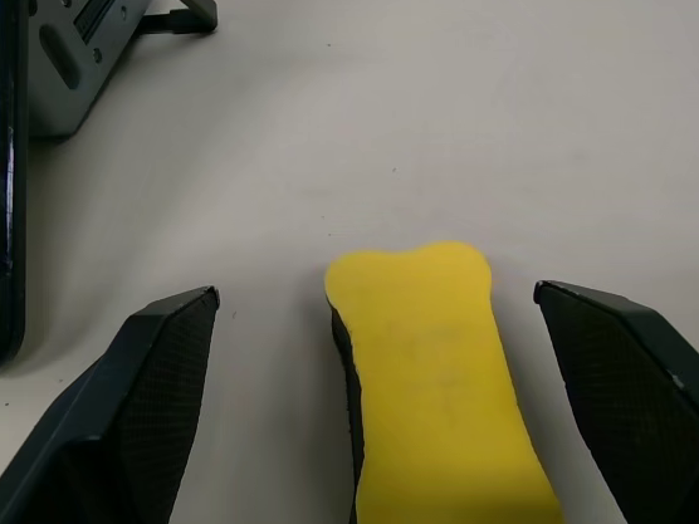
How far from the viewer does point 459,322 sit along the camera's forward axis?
104mm

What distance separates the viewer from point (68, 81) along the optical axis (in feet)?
0.49

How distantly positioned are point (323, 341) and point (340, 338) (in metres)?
0.01

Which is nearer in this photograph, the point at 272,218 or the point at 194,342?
the point at 194,342

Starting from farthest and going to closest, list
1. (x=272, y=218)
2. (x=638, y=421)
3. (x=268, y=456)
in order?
(x=272, y=218)
(x=268, y=456)
(x=638, y=421)

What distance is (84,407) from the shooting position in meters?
0.06

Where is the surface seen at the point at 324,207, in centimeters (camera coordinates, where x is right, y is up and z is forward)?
(-0.7, 1.5, 14.2)

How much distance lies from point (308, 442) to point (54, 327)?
0.230 feet

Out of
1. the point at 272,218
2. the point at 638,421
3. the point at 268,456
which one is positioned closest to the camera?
the point at 638,421

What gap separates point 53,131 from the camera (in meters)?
0.15

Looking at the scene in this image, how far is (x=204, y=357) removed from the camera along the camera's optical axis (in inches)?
3.64

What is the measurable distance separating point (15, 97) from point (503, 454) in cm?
12.4

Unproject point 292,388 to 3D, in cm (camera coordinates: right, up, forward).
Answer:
(-1.3, -2.9, 11.2)

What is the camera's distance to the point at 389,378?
96mm

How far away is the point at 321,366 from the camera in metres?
0.12

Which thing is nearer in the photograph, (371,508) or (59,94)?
(371,508)

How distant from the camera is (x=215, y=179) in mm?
148

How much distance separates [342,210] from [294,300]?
0.03 meters

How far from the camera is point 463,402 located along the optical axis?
0.09 metres

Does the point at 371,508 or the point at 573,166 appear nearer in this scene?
the point at 371,508

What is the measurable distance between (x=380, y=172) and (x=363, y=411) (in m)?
0.08

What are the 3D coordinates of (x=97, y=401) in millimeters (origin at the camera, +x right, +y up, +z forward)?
(-31, -17, 60)

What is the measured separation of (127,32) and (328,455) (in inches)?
6.22
